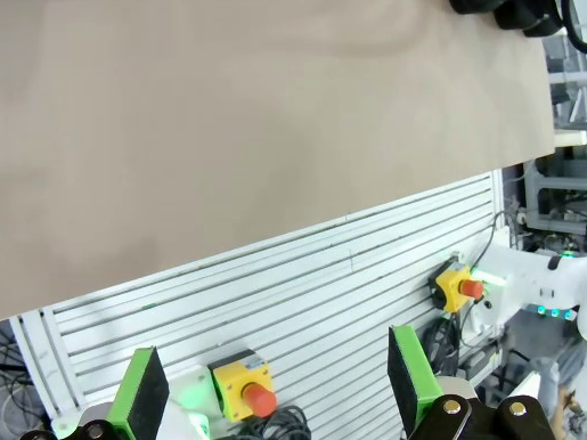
Prompt: What is the distance between the camera and the point at column 208, row 17?
Response: 15.2 inches

Prompt: How far into the scene is the point at column 541, row 375, counting from the camera?
Response: 80.6 inches

Prompt: What's the depth of the point at column 117, row 245 in this frame?
Response: 14.2 inches

